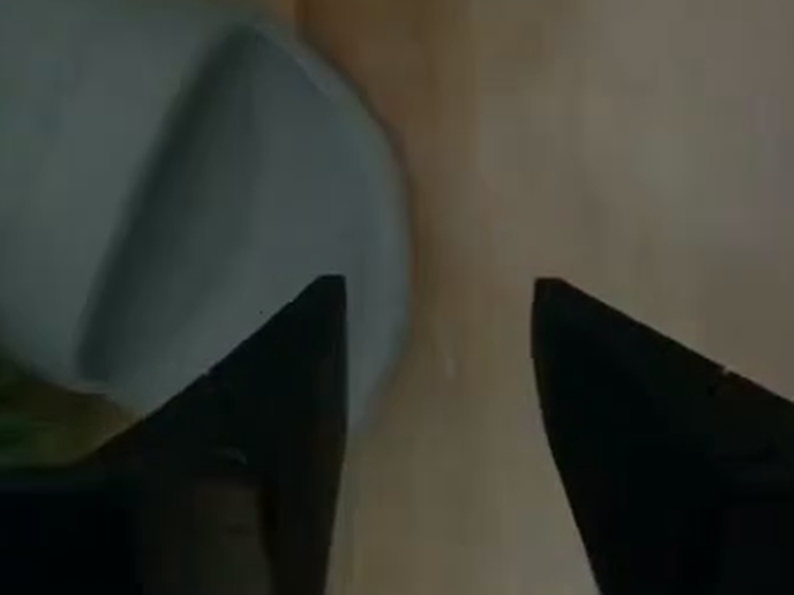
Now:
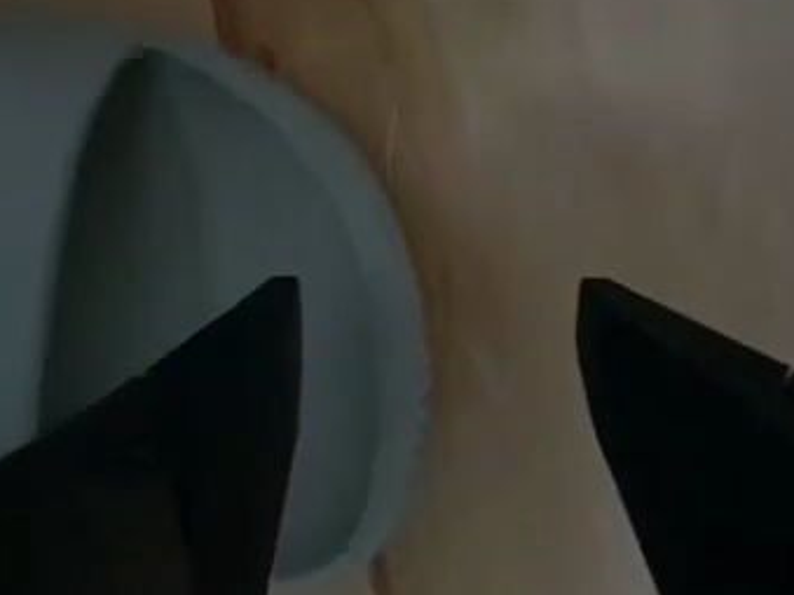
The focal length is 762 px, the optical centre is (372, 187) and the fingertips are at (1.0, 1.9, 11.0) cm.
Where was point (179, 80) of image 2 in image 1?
[264, 56]
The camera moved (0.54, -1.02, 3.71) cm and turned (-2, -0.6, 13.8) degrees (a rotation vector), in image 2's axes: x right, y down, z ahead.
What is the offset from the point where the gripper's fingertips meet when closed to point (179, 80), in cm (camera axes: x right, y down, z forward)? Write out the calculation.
Match in image 1: (264, 56)
Lens distortion: small
Corrected for the turn = (264, 56) rotated by (2, 0.6, -13.8) degrees = (240, 58)
Parallax in x = 240 - 179 = 61 px
Pixels from centre = 240 - 372 = -132 px
Depth = (focal length * move right - pixels from centre * move ahead) / parallax = (762 * 0.54 - (-132) * 3.71) / 61 = (411.48 - (-489.72)) / 61 = 901.2 / 61 = 14.8 cm
Right of the camera = (x - centre x) * depth / focal length = (179 - 372) * 14.8 / 762 = -3.7 cm
Down from the camera = (y - centre y) * depth / focal length = (80 - 187) * 14.8 / 762 = -2.1 cm
From the fingertips = (right, down, depth) - fingertips = (-3.7, -2.1, 14.8) - (1.0, 1.9, 11.0) = (-4.7, -4.0, 3.8) cm
If I closed now, would that point be between the fingertips? no
